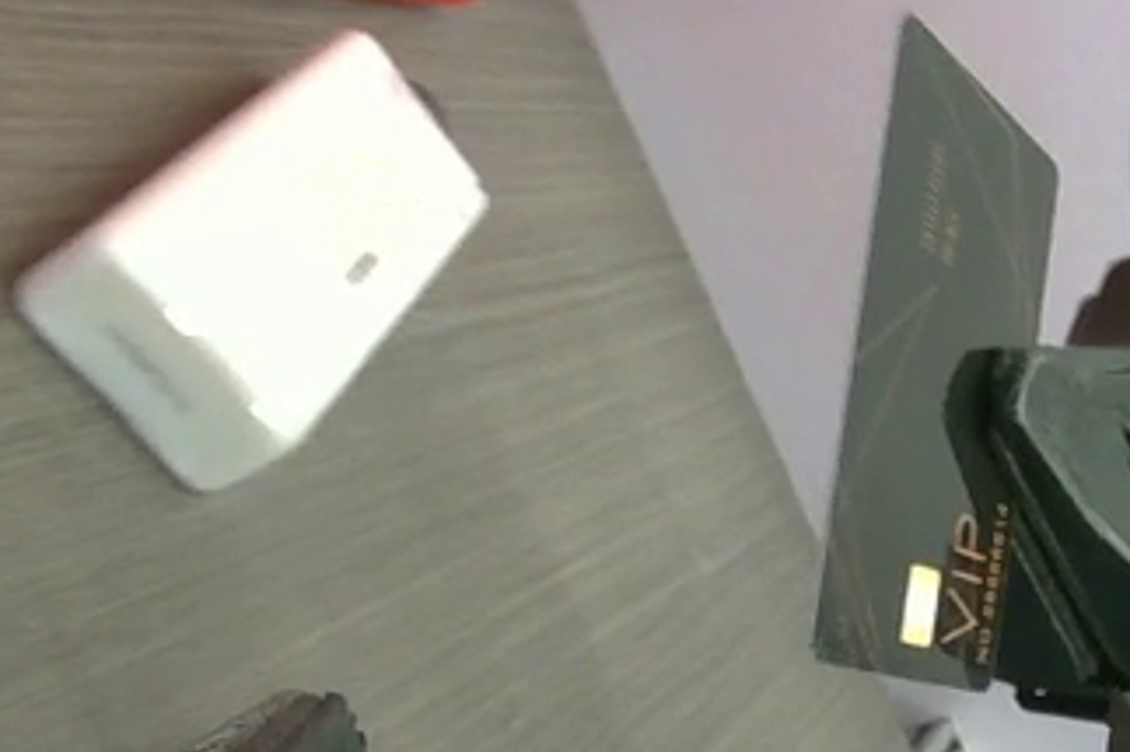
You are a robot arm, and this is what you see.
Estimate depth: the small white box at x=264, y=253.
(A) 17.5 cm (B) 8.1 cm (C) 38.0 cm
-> (C)
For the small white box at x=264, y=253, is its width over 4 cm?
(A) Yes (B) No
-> (A)
